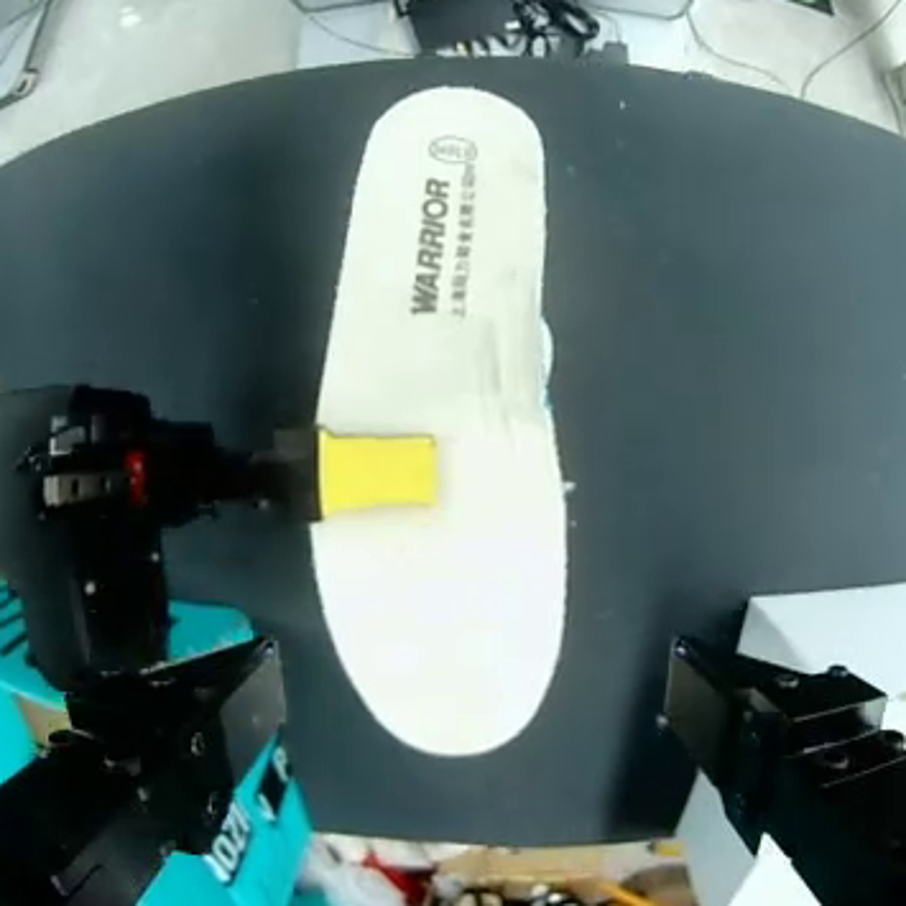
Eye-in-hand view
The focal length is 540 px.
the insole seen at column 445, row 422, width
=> 7.6 centimetres
